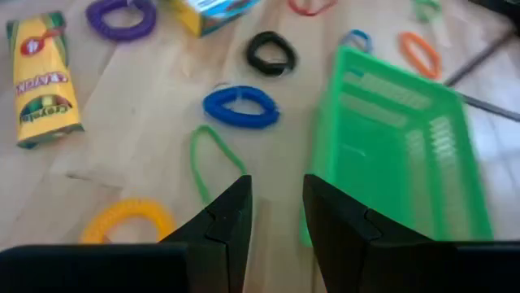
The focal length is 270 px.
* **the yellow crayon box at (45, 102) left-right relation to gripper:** left
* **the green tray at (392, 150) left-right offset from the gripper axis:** right: 11.2 cm
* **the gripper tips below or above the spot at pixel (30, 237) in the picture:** above
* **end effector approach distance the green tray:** 12.9 cm
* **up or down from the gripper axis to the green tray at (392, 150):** down
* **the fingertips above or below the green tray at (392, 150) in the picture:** below
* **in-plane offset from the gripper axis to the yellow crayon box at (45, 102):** left: 13.6 cm / up: 2.4 cm
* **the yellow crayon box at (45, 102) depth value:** 15.4 cm
